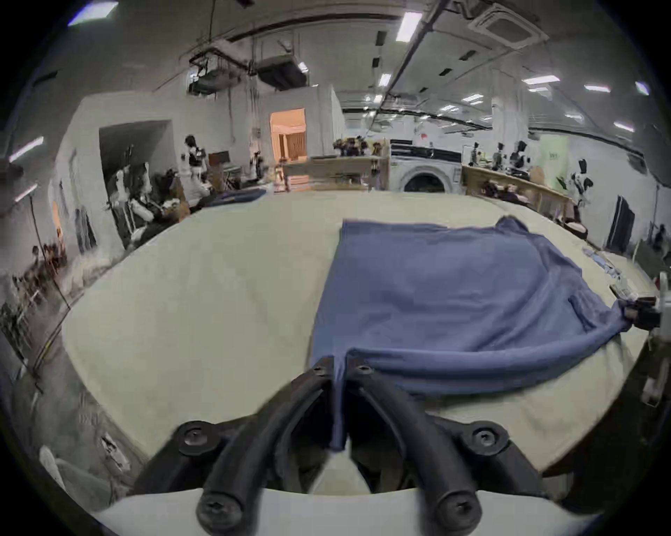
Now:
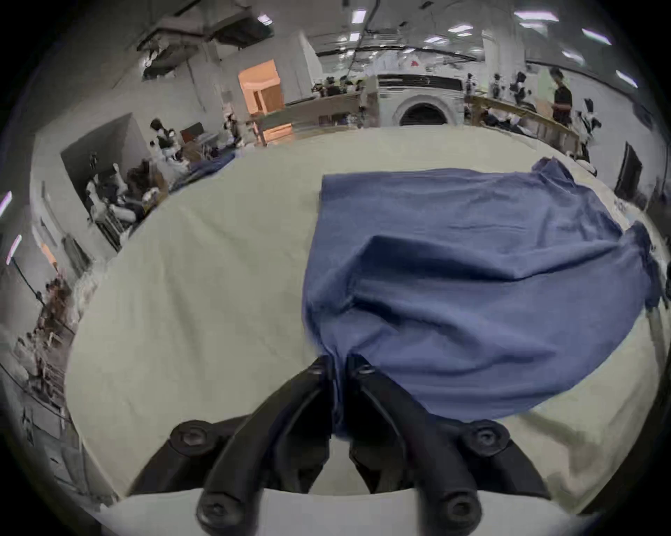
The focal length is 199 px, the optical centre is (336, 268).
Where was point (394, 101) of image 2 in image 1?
[402, 169]
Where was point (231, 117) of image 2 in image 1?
[257, 155]
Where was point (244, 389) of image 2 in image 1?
[289, 310]
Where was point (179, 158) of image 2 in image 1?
[203, 179]
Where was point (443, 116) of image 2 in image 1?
[442, 185]
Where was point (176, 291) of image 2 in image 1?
[232, 265]
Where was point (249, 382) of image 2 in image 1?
[293, 306]
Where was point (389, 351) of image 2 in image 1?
[374, 290]
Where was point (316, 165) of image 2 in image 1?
[336, 212]
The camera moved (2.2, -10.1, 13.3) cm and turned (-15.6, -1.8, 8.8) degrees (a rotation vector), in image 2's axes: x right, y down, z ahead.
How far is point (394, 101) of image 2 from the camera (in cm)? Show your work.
Same point in image 1: (402, 169)
Lens distortion: too large to triangulate
Depth by eye ~ 87.4 cm
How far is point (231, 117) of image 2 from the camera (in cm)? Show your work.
Same point in image 1: (257, 155)
Lens distortion: too large to triangulate
Depth by eye ~ 240.9 cm
